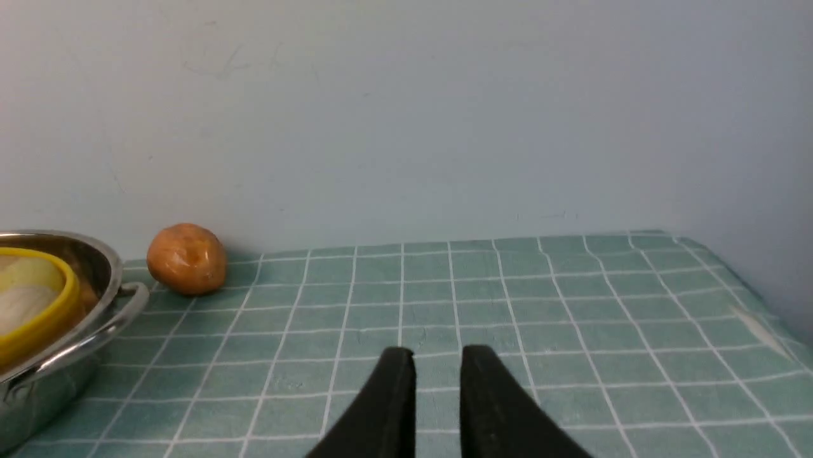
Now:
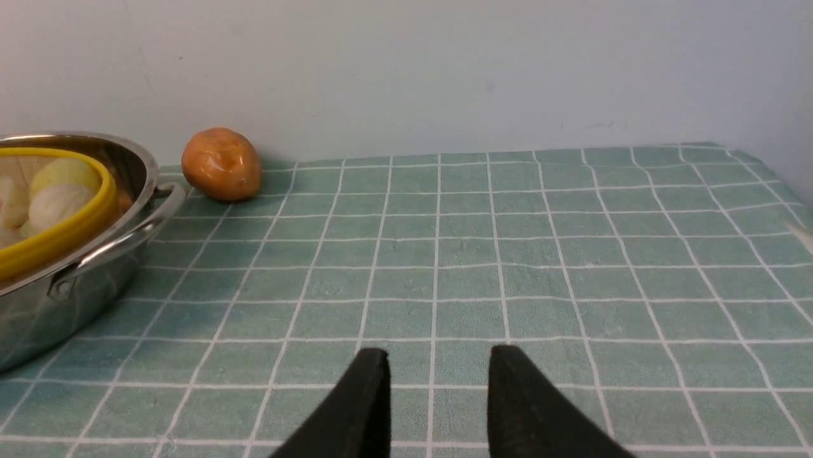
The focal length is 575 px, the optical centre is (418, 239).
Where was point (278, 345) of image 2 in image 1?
[239, 444]
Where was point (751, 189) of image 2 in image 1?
[696, 273]
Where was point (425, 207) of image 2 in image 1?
[389, 296]
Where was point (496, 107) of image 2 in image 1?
[455, 199]
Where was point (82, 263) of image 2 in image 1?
[42, 368]
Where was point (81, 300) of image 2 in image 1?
[38, 403]
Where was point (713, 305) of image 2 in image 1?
[666, 388]
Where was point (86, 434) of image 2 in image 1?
out of view
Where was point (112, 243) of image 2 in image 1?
[73, 346]
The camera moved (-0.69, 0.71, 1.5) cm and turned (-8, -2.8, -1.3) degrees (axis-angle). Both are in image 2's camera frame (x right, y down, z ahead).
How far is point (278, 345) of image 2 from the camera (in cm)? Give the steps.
Same point in image 1: (239, 444)
Lens distortion: small
Without the rotation = (239, 444) rotated by (8, 2.8, 1.3) degrees = (272, 352)
Parallax in y = 352 − 345 = 7 px, too small to triangulate
Depth ≈ 37.0 cm
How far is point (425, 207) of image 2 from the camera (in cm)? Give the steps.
Same point in image 1: (389, 296)
Lens distortion: small
Without the rotation = (389, 296) rotated by (8, 2.8, 1.3) degrees = (417, 215)
Parallax in x = 417 − 425 = -8 px, too small to triangulate
Depth ≈ 50.6 cm
